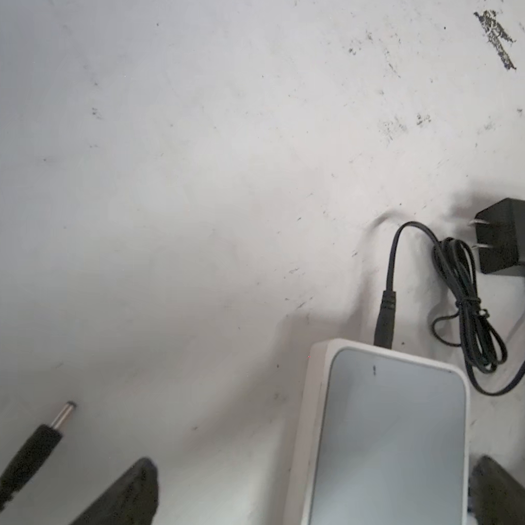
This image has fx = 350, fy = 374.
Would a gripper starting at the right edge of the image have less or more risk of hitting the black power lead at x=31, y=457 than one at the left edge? less
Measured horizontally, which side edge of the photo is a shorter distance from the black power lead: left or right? left
